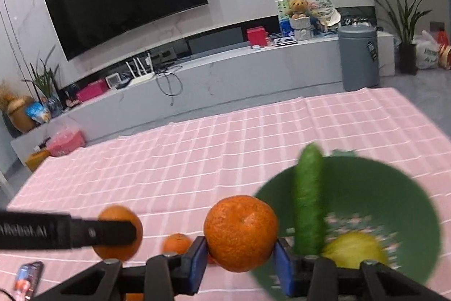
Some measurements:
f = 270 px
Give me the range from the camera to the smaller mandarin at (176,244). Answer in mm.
320 millimeters

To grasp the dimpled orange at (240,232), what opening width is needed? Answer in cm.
3.8 centimeters

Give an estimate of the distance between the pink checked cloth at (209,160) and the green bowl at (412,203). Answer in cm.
36.9 centimeters

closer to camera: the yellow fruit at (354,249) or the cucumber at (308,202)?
the yellow fruit

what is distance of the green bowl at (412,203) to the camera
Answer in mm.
246 millimeters

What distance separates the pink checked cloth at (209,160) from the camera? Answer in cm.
51.7 centimeters

